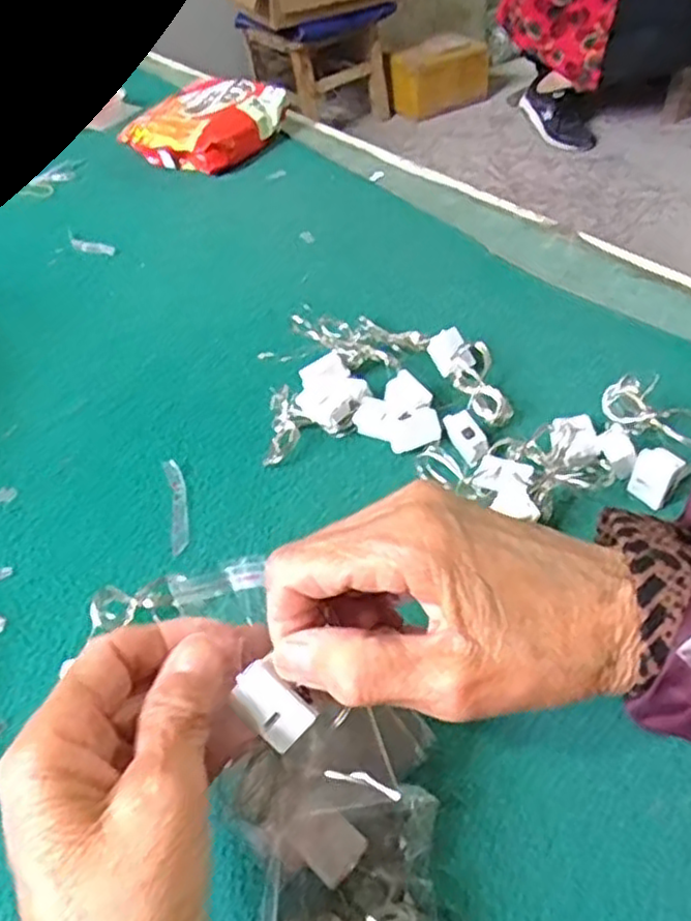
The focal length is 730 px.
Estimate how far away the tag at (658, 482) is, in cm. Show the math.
Edge pixels: (672, 452), (635, 498)
Physical size: about 2.9 cm
Apparent size = sqrt((672 - 635)^2 + (498 - 452)^2) = 59 px
Depth = focal length * physical size / apparent size = 730 * 2.9 / 59 = 35.9 cm
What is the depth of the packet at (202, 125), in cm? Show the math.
Edge pixels: (151, 164), (278, 87)
Physical size: about 14.7 cm
Apparent size = sqrt((278 - 151)^2 + (164 - 87)^2) = 149 px
Depth = focal length * physical size / apparent size = 730 * 14.7 / 149 = 72.0 cm
